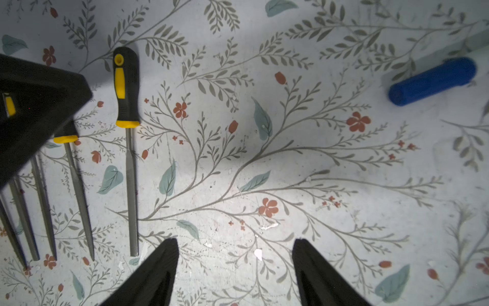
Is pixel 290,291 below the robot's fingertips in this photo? Yes.
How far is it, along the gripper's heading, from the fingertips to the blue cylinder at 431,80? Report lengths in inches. 2.1 in.
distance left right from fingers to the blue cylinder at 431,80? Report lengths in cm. Right by 12.1 cm.
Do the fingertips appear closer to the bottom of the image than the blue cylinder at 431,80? Yes.
